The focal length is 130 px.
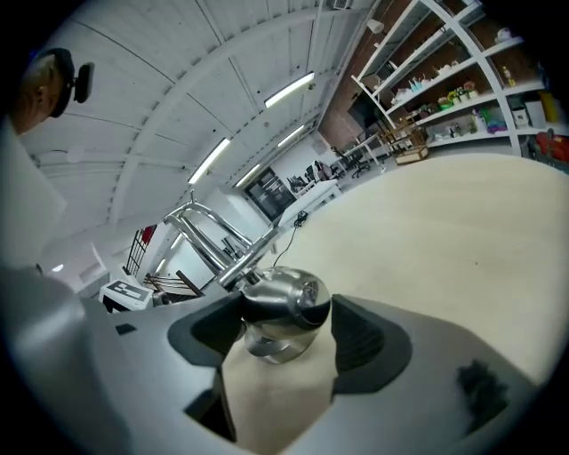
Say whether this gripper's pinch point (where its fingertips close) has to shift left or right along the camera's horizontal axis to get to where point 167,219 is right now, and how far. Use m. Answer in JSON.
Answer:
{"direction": "left", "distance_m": 0.158}

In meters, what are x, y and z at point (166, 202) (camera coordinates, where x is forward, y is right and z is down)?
(2.843, -3.234, -0.742)

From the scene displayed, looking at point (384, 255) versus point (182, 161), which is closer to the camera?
point (384, 255)

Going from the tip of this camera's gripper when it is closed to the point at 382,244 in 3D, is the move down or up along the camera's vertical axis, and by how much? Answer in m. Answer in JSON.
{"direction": "up", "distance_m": 0.027}

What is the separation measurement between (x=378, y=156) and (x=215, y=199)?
230.80 inches

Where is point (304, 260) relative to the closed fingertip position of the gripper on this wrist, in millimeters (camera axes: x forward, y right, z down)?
(254, 55, 33)

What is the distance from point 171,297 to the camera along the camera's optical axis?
4.15m

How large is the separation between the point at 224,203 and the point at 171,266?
3670mm

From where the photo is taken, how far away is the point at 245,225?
15.440 feet

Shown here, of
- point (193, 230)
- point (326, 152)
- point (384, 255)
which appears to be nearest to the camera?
point (193, 230)

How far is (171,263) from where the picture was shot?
451.8 cm

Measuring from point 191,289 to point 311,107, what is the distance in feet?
27.38

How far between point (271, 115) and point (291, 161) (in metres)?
2.14

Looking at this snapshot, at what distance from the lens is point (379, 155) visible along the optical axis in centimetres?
357.2

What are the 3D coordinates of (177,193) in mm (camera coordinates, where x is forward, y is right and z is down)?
(2987, -2995, -997)

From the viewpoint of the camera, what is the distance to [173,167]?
2.16 m

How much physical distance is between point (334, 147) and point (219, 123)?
10.926 feet

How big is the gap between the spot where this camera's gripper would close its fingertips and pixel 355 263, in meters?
0.17

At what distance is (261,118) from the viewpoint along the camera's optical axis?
2.94 metres

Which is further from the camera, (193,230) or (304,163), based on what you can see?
(304,163)

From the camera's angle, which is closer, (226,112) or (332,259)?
(332,259)

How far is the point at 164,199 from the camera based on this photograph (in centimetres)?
270.2

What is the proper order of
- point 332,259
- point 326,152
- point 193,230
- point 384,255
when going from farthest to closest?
point 326,152
point 332,259
point 384,255
point 193,230

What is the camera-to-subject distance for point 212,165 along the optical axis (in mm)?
3286

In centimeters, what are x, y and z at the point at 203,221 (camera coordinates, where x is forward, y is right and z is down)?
(442.0, -306.9, -29.3)

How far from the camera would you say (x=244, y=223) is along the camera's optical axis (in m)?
4.68

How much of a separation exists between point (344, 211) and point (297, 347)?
0.41 m
